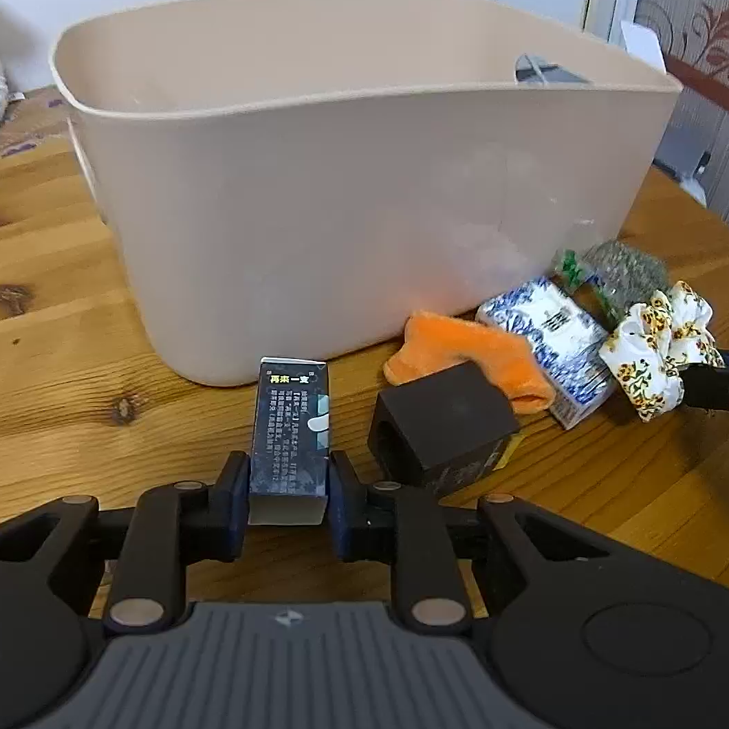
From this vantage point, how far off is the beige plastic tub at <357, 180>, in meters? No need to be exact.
Approximately 0.14 m.
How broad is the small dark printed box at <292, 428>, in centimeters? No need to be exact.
2 cm
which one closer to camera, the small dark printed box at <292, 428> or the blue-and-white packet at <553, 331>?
The small dark printed box is closer to the camera.
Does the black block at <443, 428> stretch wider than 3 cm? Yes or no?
yes
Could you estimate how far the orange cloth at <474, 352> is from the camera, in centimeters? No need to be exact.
That's 18 cm.
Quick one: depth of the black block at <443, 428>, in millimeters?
Estimated at 156 mm.
